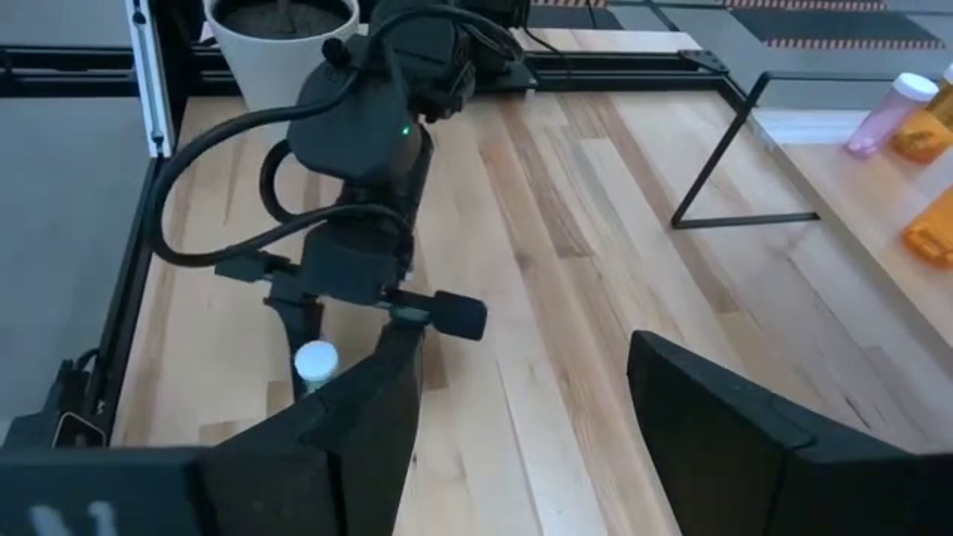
**Question:** What distance lies between the white pot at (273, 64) and the tips of the gripper? In millimetres, please.
**Answer:** ~410 millimetres

**Question:** 120 millimetres forward along the gripper axis — would that still leave it short of the small pink bottle at (915, 90)?
**Answer:** yes

**Question:** What's the planar correction from the current tool axis to the small pink bottle at (915, 90)? In millimetres, please.
**Answer:** right: 301 millimetres and up: 57 millimetres

**Question:** Work out how far left or right the orange bottle at (928, 233) is from the claw. In millimetres, please.
**Answer:** right: 285 millimetres

**Question:** What's the approach distance from the fingertips to the orange bottle at (928, 233)? In millimetres, please.
**Answer:** ~211 millimetres

